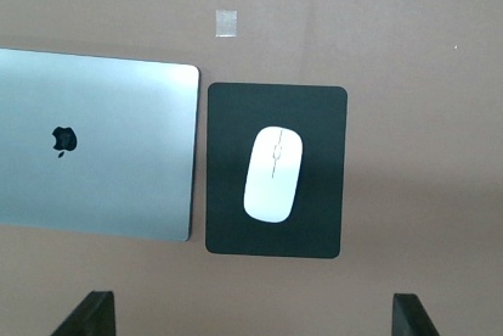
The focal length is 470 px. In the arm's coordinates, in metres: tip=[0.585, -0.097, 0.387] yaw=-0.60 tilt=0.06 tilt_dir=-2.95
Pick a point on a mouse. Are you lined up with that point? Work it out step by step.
Mouse: at (276, 154)
Spot straight below the gripper: (291, 134)
Offset right in the image: about -0.017 m
Offset up in the image: about -0.021 m
Image right, in the arm's axes = (cos(yaw), sin(yaw)) = (cos(-0.60), sin(-0.60)) = (0.825, -0.565)
Image up, in the arm's axes = (-sin(yaw), cos(yaw)) = (0.565, 0.825)
Move = offset right * image right + offset up * image up = -0.017 * (0.825, -0.565) + (-0.021) * (0.565, 0.825) = (-0.026, -0.008) m
Goal = tip + move = (0.585, -0.097) + (-0.026, -0.008) = (0.559, -0.105) m
Distance to move = sqrt((-0.026)^2 + (-0.008)^2) = 0.027 m
Lined up (within 0.02 m)? 0.027 >= 0.02, so no
